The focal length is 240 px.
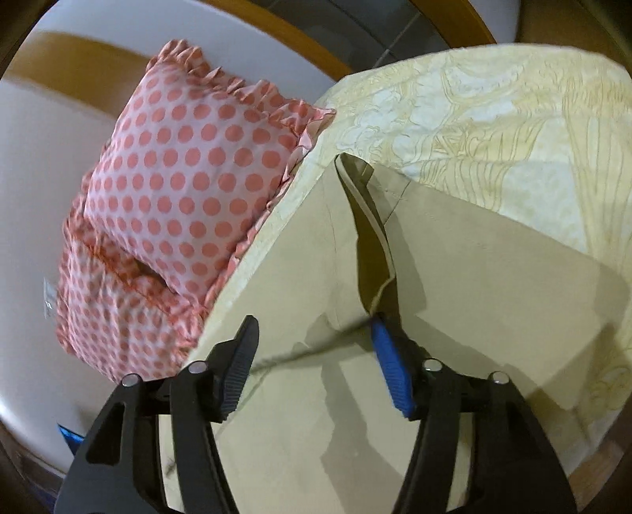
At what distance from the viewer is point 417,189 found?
5.46 inches

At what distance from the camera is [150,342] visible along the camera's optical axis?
443mm

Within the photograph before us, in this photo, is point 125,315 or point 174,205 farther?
point 125,315

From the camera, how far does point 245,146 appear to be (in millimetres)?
323

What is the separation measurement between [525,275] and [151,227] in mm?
455

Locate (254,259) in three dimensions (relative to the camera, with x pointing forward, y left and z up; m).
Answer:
(0.314, 0.081, -0.002)

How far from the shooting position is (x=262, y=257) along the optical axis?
0.969ft

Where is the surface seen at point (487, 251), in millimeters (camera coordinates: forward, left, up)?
(90, -77, 3)

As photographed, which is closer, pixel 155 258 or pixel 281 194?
pixel 281 194

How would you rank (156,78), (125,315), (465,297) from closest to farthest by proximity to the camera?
1. (465,297)
2. (156,78)
3. (125,315)

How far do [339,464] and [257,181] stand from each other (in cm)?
34.6

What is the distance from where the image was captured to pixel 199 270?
1.277 feet

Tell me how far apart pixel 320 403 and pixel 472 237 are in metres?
0.125

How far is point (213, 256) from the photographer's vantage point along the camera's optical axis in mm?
383

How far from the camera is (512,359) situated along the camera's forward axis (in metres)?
0.064

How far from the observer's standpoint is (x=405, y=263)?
0.126m

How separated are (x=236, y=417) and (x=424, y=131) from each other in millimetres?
297

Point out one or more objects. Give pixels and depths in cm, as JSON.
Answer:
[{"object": "yellow patterned bedspread", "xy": [493, 118], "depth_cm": 10.3}]
